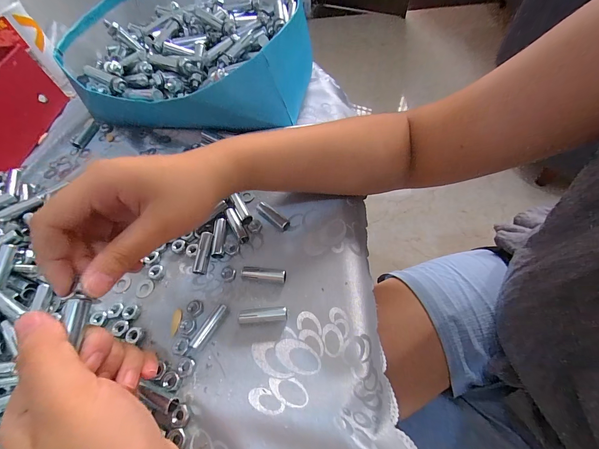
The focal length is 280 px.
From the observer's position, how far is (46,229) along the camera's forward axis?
0.14 meters

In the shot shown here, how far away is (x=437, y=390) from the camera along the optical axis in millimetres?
302

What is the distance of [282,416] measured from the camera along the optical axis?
0.19 m

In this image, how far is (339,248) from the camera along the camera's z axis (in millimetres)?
257

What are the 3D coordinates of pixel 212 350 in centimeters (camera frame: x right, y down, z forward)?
(-6.9, 10.0, 21.8)

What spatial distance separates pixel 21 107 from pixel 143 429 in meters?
0.45

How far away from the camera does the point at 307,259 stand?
0.25 m

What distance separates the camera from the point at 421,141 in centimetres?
27.7

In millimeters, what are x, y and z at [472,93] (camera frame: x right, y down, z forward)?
(160, -120, 253)

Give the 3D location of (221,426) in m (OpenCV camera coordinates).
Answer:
(-0.054, 0.140, 0.190)

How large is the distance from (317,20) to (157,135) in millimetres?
2038

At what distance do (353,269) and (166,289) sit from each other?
0.17 meters

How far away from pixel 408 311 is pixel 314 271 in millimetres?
135

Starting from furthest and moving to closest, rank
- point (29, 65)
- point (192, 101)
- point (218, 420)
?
point (29, 65)
point (192, 101)
point (218, 420)

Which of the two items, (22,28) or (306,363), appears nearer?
(306,363)

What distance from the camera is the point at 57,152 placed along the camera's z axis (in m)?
0.35

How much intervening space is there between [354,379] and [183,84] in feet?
1.03

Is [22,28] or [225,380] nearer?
[225,380]

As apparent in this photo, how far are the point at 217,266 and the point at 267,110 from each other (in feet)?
0.58

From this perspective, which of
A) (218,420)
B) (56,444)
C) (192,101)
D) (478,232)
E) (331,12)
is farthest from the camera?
(331,12)

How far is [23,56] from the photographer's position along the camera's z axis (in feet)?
1.16

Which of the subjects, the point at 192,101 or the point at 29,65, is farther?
the point at 29,65

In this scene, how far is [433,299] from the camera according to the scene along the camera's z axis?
1.037ft
